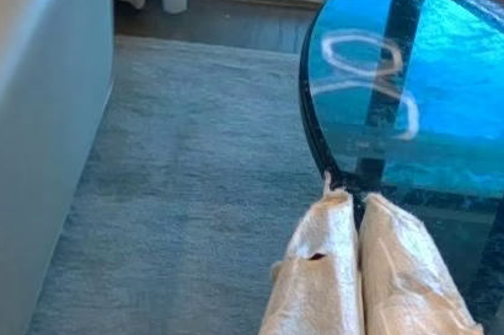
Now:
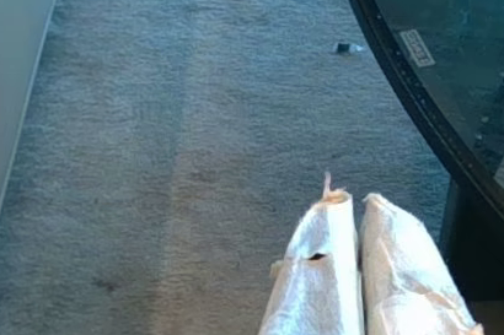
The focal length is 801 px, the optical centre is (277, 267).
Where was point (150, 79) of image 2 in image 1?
[145, 273]
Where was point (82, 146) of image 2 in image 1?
[83, 328]
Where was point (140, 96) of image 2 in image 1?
[136, 287]
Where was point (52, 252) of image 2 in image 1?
out of view
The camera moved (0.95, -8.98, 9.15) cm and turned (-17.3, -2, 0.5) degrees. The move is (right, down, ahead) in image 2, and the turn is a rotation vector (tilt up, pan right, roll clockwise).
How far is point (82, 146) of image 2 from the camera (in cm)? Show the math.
Same point in image 1: (83, 328)
Lens distortion: small
Without the rotation = (83, 328) rotated by (17.3, 2, -0.5) degrees = (108, 85)
Disparity in y = 85 - 146 = -61 px
Pixels from centre = 85 - 267 = -182 px
Depth = (focal length · move down - pixels from centre · move ahead) / disparity = (801 · (-8.98) - (-182) · 9.15) / (-61) = (-7192.98 - (-1665.3)) / (-61) = -5527.68 / (-61) = 90.6 cm
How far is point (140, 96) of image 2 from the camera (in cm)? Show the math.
Same point in image 1: (136, 287)
Lens distortion: small
Without the rotation = (136, 287) rotated by (17.3, 2, -0.5) degrees = (159, 41)
Disparity in y = 41 - 96 = -55 px
Pixels from centre = 41 - 267 = -226 px
Depth = (focal length · move down - pixels from centre · move ahead) / disparity = (801 · (-8.98) - (-226) · 9.15) / (-55) = (-7192.98 - (-2067.9)) / (-55) = -5125.08 / (-55) = 93.2 cm
